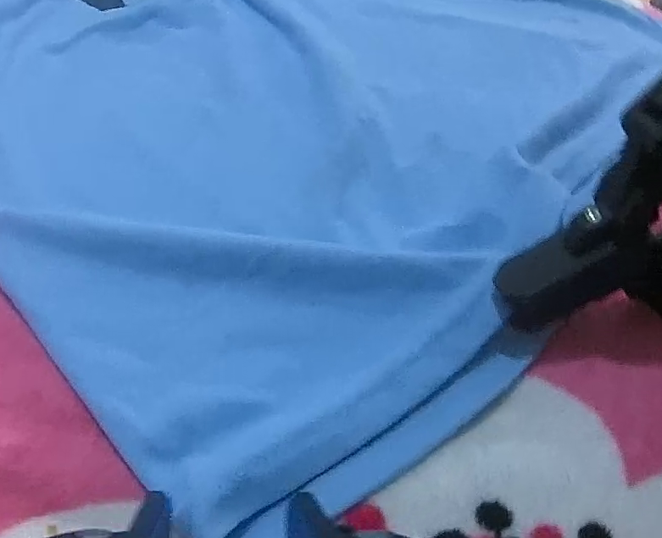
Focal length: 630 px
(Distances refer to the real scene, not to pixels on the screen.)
Q: Work out how far the spot at pixel <325, 396> is from the spot at pixel <626, 222>. Round it.
A: As the crow flies, the spot at pixel <325, 396> to the spot at pixel <626, 222> is 0.11 m.
Q: The spot at pixel <438, 402> from the spot at pixel <45, 350>, distance? Round it.
A: Straight-line distance, the spot at pixel <438, 402> to the spot at pixel <45, 350>: 0.13 m.
Q: Tell me the distance from the viewpoint to the spot at pixel <531, 462>. Round it.
A: The camera is separated from the spot at pixel <531, 462> by 0.19 m.
Q: Distance of the spot at pixel <325, 396> from the lens? Round it.
A: From the lens, the spot at pixel <325, 396> is about 0.19 m away.
Q: What's the distance between the spot at pixel <427, 187> and the spot at pixel <531, 462>? Round it.
A: Measured point to point, the spot at pixel <427, 187> and the spot at pixel <531, 462> are 0.12 m apart.
Q: Estimate how far from the lens the spot at pixel <427, 187> is. Round it.
A: The camera sees the spot at pixel <427, 187> at a depth of 0.26 m.
Q: Which of the spot at pixel <626, 222> and the spot at pixel <607, 383> is at the greater distance from the camera?
A: Of the spot at pixel <626, 222> and the spot at pixel <607, 383>, the more remote from the camera is the spot at pixel <607, 383>.
